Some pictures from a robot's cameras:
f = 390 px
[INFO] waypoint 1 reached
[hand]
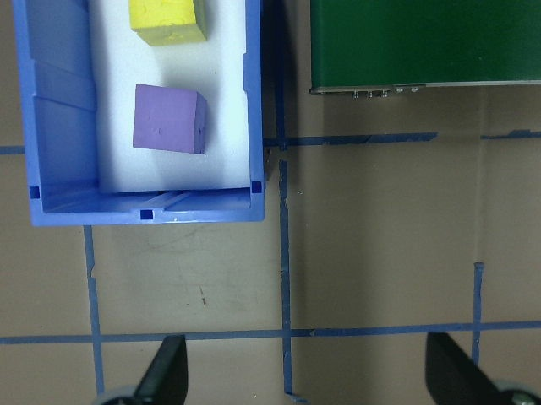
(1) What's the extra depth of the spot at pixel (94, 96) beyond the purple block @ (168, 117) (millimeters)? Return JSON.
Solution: {"estimate_mm": 57}
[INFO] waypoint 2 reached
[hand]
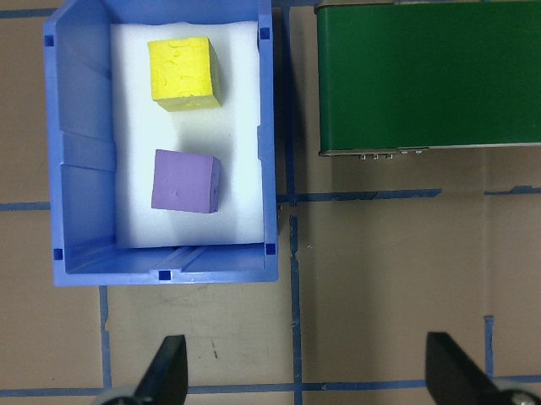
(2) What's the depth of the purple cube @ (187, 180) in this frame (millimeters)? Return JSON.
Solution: {"estimate_mm": 388}
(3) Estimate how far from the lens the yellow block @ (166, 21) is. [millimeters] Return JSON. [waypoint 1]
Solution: {"estimate_mm": 365}
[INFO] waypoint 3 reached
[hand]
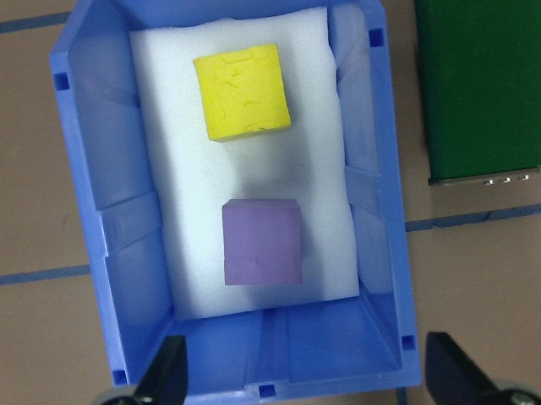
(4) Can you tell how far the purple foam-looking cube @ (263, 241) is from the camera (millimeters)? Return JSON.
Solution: {"estimate_mm": 289}
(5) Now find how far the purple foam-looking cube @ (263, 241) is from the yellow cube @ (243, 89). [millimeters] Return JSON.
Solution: {"estimate_mm": 111}
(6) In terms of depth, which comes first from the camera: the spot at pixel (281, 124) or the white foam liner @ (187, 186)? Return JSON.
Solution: {"estimate": "spot at pixel (281, 124)"}
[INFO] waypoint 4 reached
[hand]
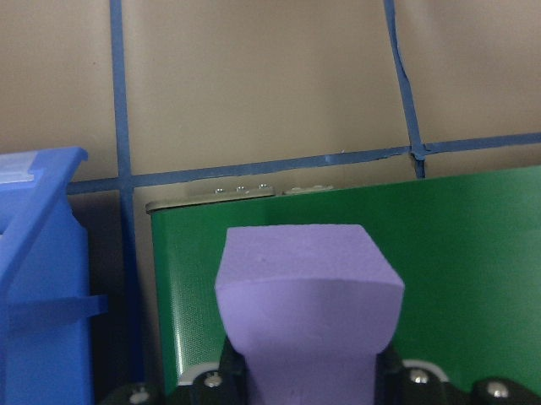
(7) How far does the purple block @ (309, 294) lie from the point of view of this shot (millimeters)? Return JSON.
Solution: {"estimate_mm": 122}
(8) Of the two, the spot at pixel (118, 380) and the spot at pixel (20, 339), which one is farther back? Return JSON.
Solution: {"estimate": "spot at pixel (118, 380)"}
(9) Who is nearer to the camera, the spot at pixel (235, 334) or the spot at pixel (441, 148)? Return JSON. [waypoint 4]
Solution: {"estimate": "spot at pixel (235, 334)"}
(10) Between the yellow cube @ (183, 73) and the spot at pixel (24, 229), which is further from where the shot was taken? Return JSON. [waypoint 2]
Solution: {"estimate": "spot at pixel (24, 229)"}
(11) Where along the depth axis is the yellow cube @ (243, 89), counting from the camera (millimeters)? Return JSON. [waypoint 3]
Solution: {"estimate_mm": 277}
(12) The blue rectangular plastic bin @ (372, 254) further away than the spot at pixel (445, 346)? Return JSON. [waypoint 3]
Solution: {"estimate": true}
